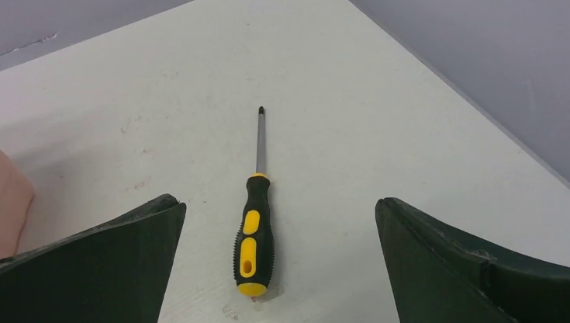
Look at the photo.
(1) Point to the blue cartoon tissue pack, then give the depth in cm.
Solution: can't see any blue cartoon tissue pack
